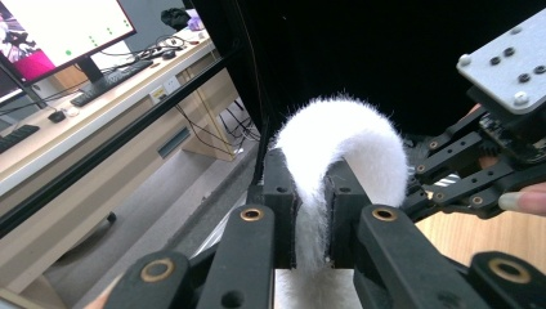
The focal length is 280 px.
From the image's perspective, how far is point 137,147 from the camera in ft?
4.459

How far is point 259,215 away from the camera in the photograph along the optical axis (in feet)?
0.238

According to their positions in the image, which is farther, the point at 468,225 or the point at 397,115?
the point at 397,115

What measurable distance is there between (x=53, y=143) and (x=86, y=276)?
809 millimetres

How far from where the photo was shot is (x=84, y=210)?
48.21 inches

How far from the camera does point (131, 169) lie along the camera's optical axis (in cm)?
135.9

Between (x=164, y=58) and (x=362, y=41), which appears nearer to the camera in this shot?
(x=362, y=41)

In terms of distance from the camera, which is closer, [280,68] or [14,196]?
[14,196]

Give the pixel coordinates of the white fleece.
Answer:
[335,140]

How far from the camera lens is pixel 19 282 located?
1097 millimetres

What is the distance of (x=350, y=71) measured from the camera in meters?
1.392

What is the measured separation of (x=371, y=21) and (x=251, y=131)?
3.662 ft

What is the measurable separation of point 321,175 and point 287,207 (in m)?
0.019

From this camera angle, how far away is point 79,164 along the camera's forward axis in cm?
87.3

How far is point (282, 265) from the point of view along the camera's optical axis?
0.278 feet

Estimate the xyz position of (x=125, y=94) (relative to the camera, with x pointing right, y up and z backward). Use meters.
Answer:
(-0.673, 0.274, -1.266)

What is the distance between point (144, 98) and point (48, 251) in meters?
0.763

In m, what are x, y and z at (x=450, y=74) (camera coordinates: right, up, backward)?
(0.723, 0.331, -1.134)
